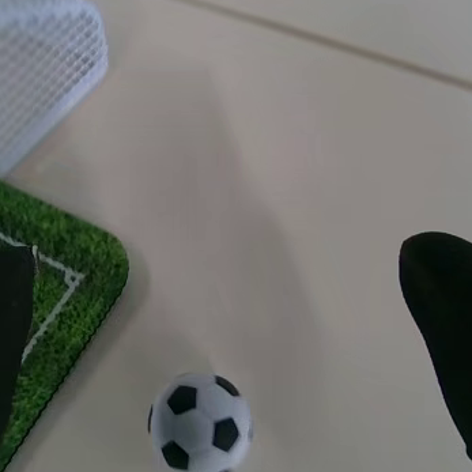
How wide is the soccer ball where the fingers would close on it? Tell me briefly.
=> The estimated width of the soccer ball is 0.023 m.
Estimate the camera's range to the soccer ball. Tell me briefly.
=> The soccer ball appears at a camera distance of 0.117 m.
